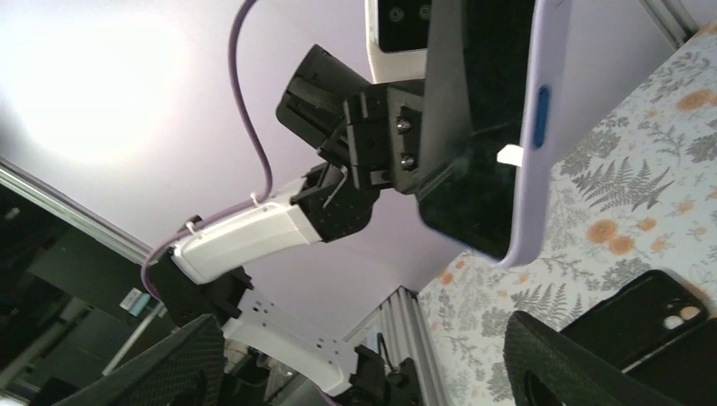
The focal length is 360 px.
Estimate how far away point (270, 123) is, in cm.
69.9
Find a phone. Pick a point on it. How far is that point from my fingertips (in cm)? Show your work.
Where the fingertips would meet: at (367, 335), depth ~ 9.5 cm
Phone: at (653, 310), depth ~ 39.8 cm
Forward = object depth - fingertip depth = 39.8 - 9.5 = 30.3 cm
Right of the fingertips ~ 32.3 cm
Down from the fingertips ~ 8.2 cm
Total distance = sqrt(forward**2 + right**2 + down**2) = sqrt(30.3**2 + 32.3**2 + 8.2**2) = 45.0 cm
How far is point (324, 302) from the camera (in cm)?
88.4
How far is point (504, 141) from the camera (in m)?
0.124
